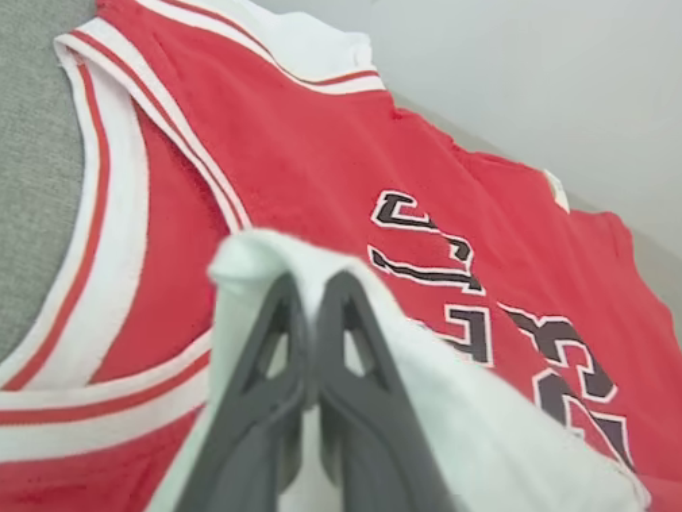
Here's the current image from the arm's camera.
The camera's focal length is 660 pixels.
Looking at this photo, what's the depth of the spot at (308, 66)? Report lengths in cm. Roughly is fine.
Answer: 36 centimetres.
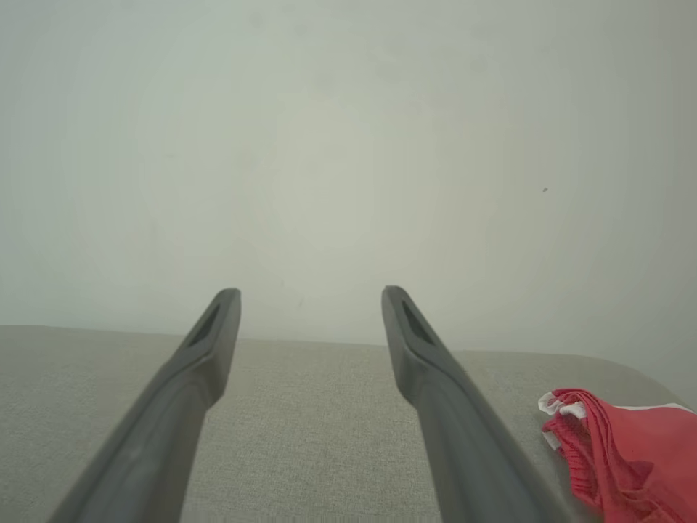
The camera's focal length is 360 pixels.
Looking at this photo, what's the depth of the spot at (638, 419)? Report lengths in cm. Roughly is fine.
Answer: 27 centimetres.
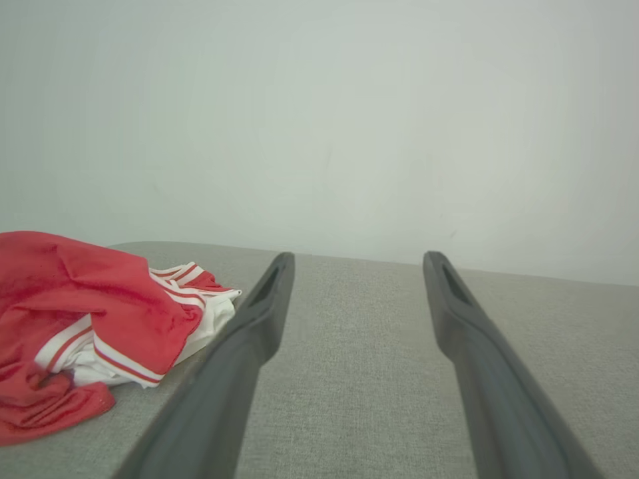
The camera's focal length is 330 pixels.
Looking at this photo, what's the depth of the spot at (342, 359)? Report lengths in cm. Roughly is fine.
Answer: 29 centimetres.
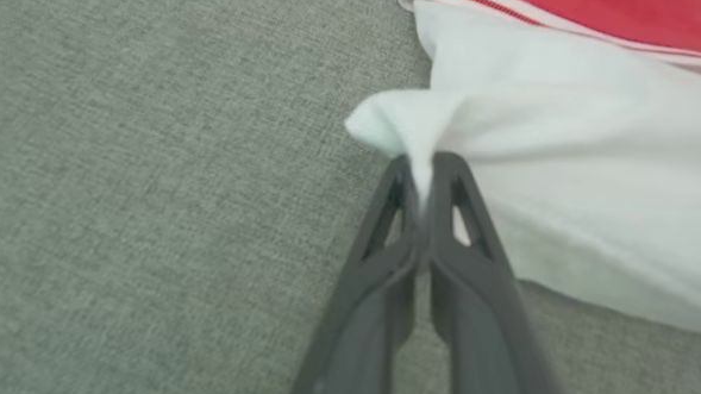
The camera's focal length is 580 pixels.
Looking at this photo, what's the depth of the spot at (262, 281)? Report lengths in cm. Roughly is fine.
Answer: 13 centimetres.
